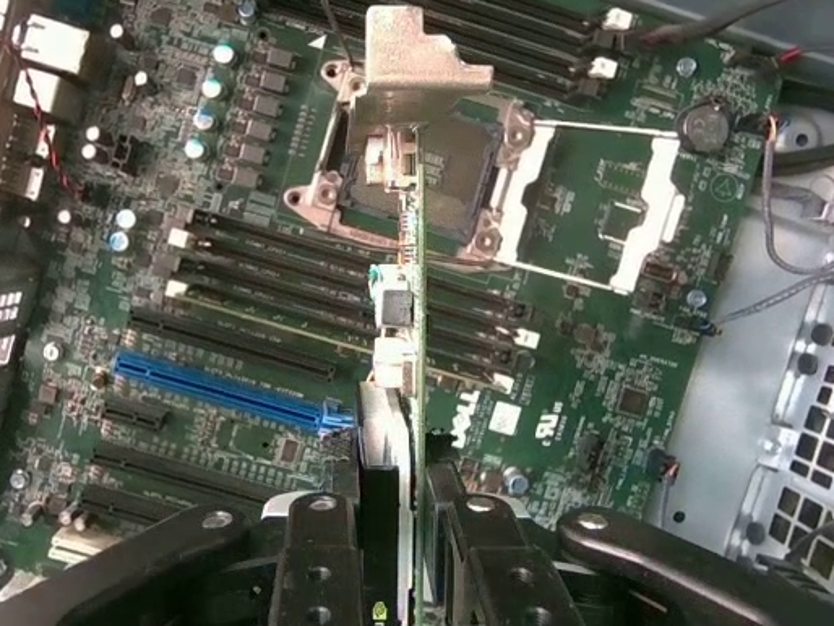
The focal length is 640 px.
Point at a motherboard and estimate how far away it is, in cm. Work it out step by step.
Location: (197, 357)
Opposite edges: (27, 215), (710, 307)
Apparent size = sqrt((710 - 27)^2 + (307 - 215)^2) = 689 px
True size ≈ 29.8 cm
Distance from the camera = focal length * true size / apparent size = 640 * 29.8 / 689 = 27.7 cm
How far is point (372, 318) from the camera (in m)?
0.273
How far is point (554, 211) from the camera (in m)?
0.277
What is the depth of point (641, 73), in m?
0.275
